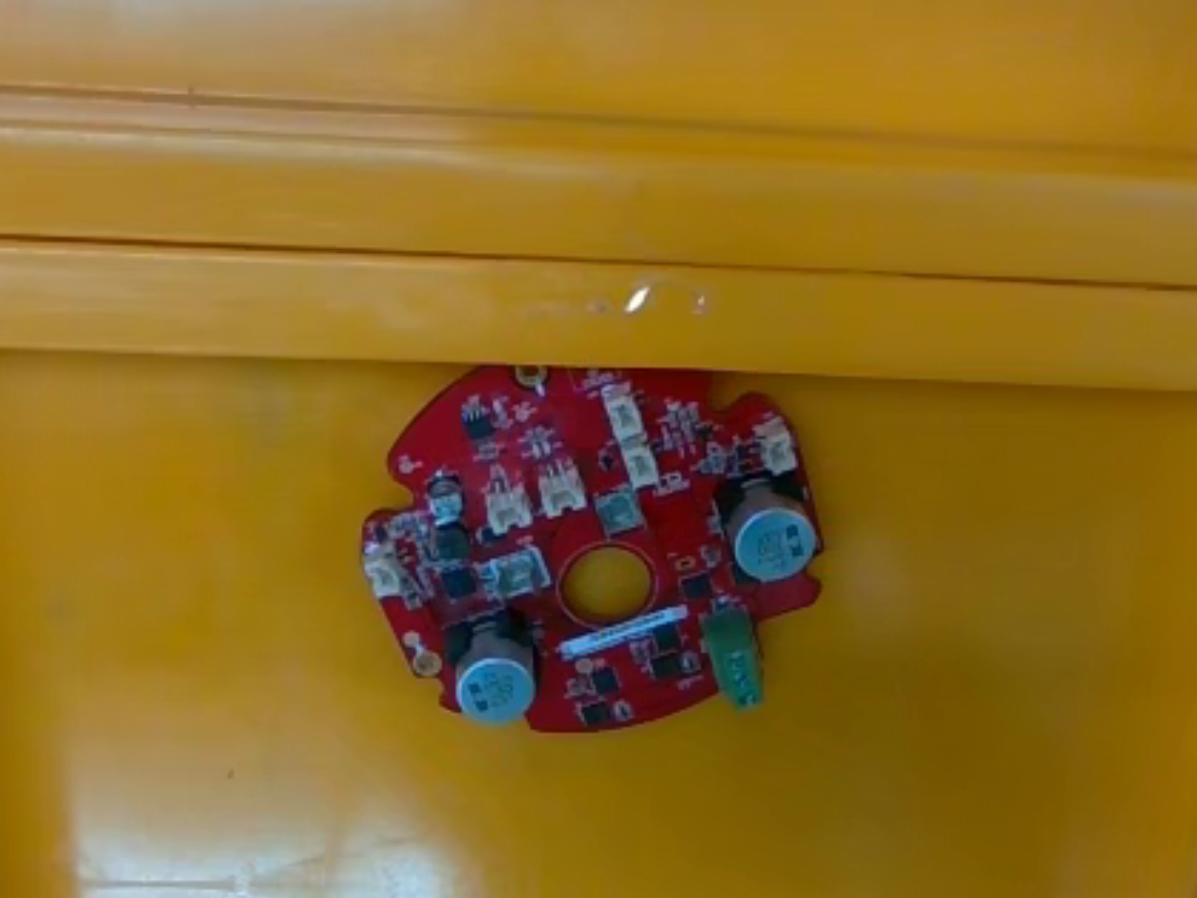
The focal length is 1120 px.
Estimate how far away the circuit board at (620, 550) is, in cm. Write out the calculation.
Actual size ≈ 8.8 cm
Edge pixels: (363, 544), (807, 556)
Size in the image = √((807 − 363)² + (556 − 544)²) = 444 px
Distance = focal length × actual size ÷ size in the image = 1120 × 8.8 ÷ 444 = 22.2 cm
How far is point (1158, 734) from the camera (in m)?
0.265
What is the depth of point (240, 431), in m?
0.226
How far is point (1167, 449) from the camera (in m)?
0.242
